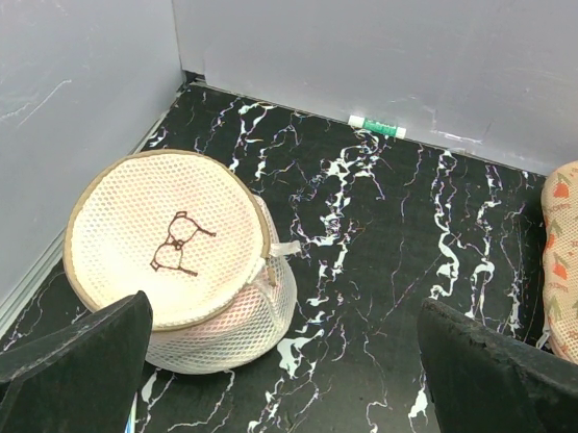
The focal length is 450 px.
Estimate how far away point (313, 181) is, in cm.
55.5
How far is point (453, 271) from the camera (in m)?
0.492
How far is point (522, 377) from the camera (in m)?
0.082
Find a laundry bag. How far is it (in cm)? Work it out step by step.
Location: (171, 234)
Edges: (94, 181), (275, 343)
Apparent size = sqrt((275 - 94)^2 + (343 - 181)^2) = 243 px
Real size: about 20.5 cm
Distance from the camera = focal length * real size / apparent size = 450 * 20.5 / 243 = 38.0 cm
